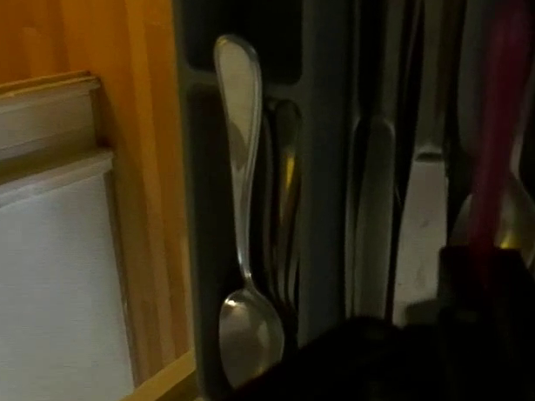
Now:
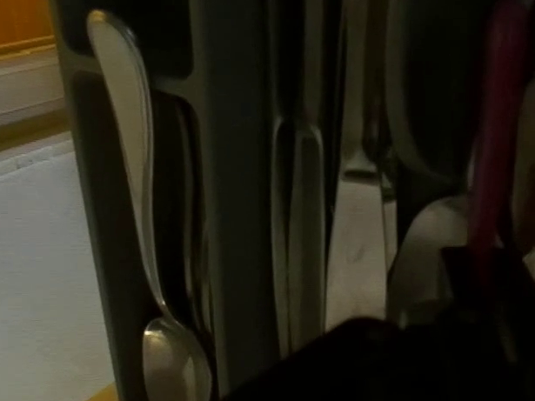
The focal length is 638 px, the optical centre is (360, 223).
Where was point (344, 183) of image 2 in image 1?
[417, 163]
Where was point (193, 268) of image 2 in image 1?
[271, 246]
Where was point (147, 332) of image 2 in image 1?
[228, 302]
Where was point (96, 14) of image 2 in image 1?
[224, 36]
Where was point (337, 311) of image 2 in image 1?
[405, 272]
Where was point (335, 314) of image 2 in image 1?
[404, 275]
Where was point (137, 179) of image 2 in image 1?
[240, 168]
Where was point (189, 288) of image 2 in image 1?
[266, 264]
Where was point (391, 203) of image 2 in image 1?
[447, 181]
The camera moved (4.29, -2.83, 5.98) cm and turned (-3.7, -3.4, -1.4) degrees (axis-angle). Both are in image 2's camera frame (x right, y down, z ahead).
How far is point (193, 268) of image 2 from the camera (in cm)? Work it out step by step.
Match in image 1: (271, 246)
Lens distortion: small
With the camera's turn undone = (271, 246) rotated by (3.7, 3.4, 1.4) degrees = (309, 203)
Disparity in x = 309 - 193 = 116 px
Pixels from centre = 309 - 360 = -51 px
Depth = (focal length * move right - pixels from centre * move ahead) / disparity = (638 * 4.29 - (-51) * 5.98) / 116 = (2737.02 - (-304.98)) / 116 = 3042 / 116 = 26.2 cm
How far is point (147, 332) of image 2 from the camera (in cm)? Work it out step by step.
Match in image 1: (228, 302)
Lens distortion: small
With the camera's turn undone = (228, 302) rotated by (3.7, 3.4, 1.4) degrees = (266, 257)
Disparity in x = 266 - 147 = 119 px
Pixels from centre = 266 - 360 = -94 px
Depth = (focal length * move right - pixels from centre * move ahead) / disparity = (638 * 4.29 - (-94) * 5.98) / 119 = (2737.02 - (-562.12)) / 119 = 3299.14 / 119 = 27.7 cm
